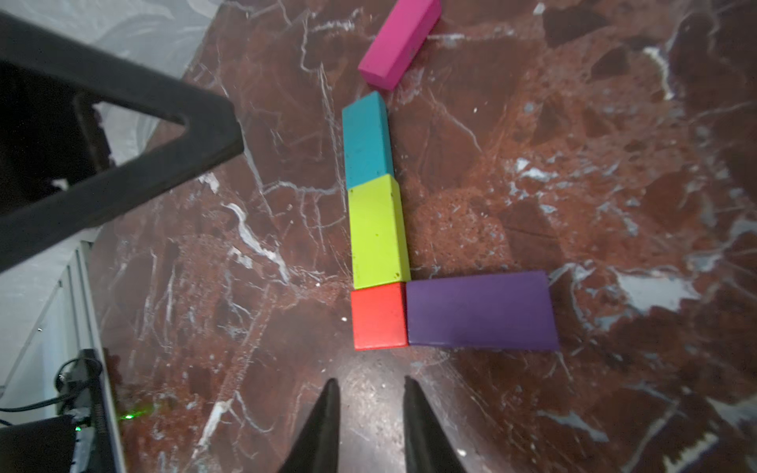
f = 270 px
1. What size is the purple block at pixel (487, 311) along its longest edge? Use a full sentence.
The estimate for the length of the purple block at pixel (487, 311) is 6.0 cm.
2. Which sits further from the lens, the purple block at pixel (487, 311) or the magenta block at pixel (387, 58)? Use a full sentence.
Between the purple block at pixel (487, 311) and the magenta block at pixel (387, 58), the one that lies farther from the camera is the magenta block.
